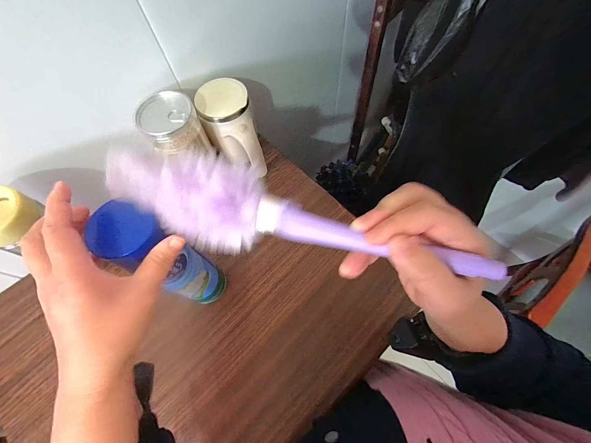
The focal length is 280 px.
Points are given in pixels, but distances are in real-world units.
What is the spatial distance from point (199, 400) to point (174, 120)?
0.399 m

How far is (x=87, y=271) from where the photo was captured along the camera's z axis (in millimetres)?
210

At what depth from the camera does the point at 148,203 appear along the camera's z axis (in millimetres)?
241

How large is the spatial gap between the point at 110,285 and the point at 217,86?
36.7 cm

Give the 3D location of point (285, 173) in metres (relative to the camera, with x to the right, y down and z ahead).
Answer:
(-0.019, -0.097, 0.556)

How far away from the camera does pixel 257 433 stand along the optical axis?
37.4cm

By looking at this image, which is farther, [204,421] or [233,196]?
[204,421]

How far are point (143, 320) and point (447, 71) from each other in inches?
17.26

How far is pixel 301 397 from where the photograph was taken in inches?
15.36

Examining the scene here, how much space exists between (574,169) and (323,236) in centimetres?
69.8

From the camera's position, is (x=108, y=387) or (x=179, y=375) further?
(x=179, y=375)

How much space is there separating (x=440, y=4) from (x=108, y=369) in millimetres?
449

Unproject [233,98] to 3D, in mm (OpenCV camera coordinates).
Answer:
(-102, -200, 451)

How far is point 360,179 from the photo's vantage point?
727 mm

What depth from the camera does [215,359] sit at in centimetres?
41.1

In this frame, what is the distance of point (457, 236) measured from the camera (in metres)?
0.190

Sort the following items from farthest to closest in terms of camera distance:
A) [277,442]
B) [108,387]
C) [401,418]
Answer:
[277,442]
[401,418]
[108,387]

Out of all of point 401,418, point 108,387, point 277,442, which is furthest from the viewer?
point 277,442

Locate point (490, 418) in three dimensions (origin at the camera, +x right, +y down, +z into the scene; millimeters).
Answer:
(171, 174, 244)

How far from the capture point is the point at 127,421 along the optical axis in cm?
21.1

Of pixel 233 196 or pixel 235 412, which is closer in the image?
pixel 233 196

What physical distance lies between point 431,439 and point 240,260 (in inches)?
13.44

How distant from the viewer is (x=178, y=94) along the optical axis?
16.02 inches
